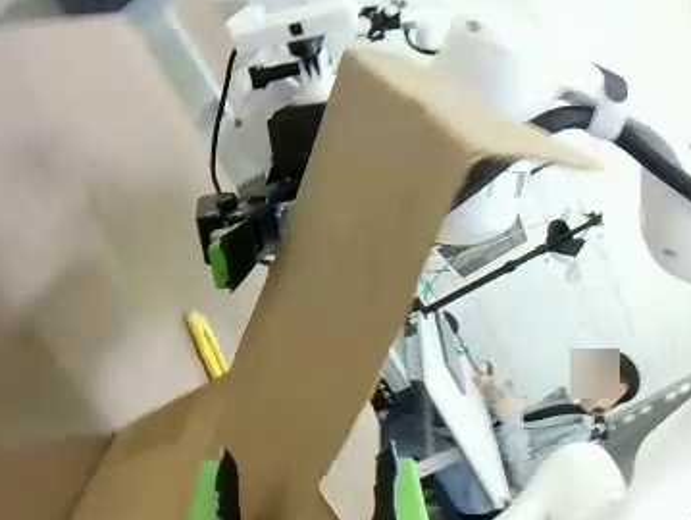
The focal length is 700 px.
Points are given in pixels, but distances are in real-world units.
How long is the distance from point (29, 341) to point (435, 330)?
6.920 ft

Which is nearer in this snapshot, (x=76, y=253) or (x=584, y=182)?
(x=76, y=253)

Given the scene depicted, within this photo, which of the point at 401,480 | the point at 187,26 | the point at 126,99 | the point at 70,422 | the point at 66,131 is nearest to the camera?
the point at 401,480

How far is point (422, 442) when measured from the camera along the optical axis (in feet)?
6.872

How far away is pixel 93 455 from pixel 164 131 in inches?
15.74

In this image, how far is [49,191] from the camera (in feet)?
1.430

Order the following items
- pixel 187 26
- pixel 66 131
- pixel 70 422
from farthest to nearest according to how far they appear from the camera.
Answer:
1. pixel 187 26
2. pixel 66 131
3. pixel 70 422

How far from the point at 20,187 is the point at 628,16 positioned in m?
3.209

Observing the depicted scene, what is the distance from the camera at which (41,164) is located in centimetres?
44.1

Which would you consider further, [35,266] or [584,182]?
[584,182]

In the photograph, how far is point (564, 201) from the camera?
334.2 cm

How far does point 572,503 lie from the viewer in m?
0.763

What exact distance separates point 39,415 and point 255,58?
251 mm

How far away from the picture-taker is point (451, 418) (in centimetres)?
197.4

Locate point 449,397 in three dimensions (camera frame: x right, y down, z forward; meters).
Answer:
(0.321, 0.415, 2.080)

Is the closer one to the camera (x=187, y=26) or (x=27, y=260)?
(x=27, y=260)

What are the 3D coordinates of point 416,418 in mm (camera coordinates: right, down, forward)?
(233, 504, 2187)

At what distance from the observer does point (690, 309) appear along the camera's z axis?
3587mm

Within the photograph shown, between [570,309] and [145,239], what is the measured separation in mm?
3367

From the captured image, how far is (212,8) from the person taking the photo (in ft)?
6.099

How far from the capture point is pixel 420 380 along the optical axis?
6.589ft

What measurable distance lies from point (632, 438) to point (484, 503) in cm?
189.8

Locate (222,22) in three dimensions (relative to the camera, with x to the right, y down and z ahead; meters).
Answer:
(-0.340, -0.682, 1.893)
